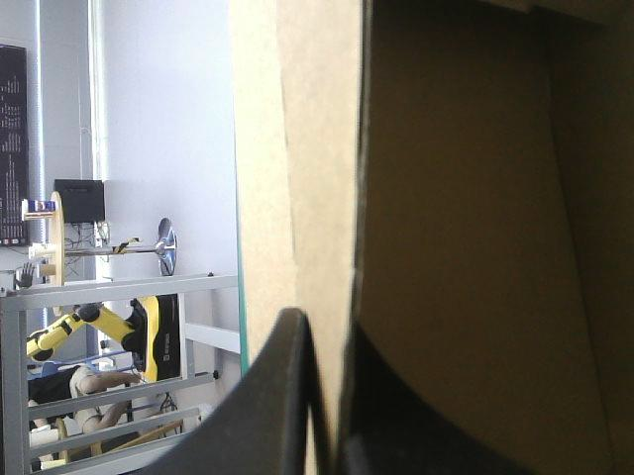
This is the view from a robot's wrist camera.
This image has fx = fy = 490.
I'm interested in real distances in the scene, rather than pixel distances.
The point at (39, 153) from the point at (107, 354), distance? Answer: around 1.82 meters
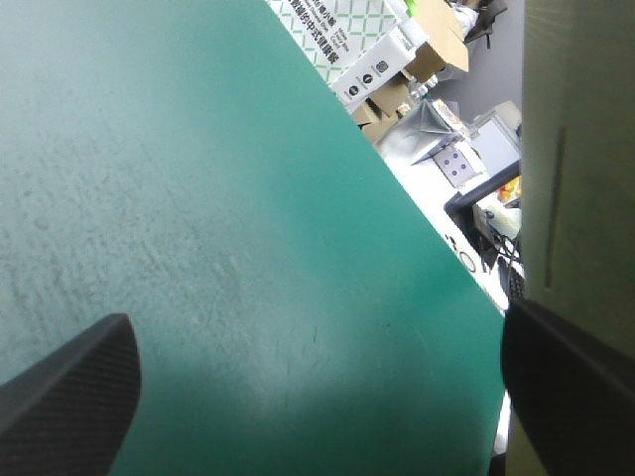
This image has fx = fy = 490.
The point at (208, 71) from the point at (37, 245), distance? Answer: around 0.34 meters
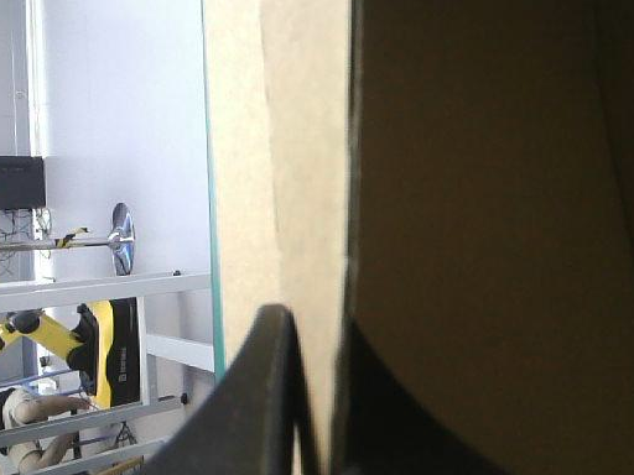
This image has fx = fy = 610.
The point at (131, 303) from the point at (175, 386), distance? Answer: around 0.40 meters
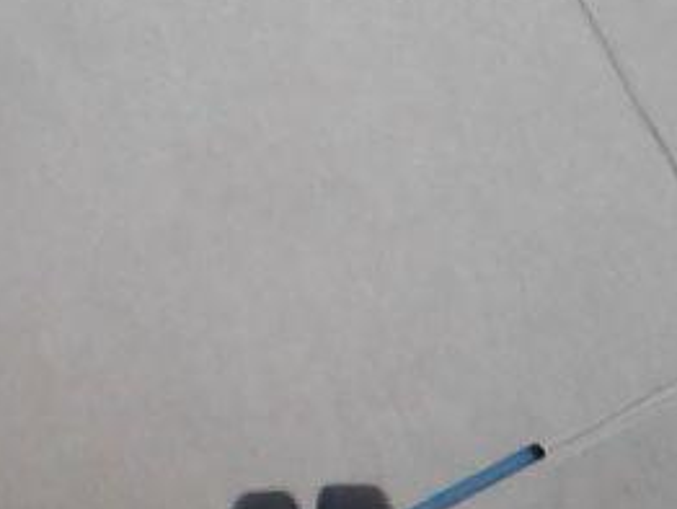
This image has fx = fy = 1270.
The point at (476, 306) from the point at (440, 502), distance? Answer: around 0.04 meters
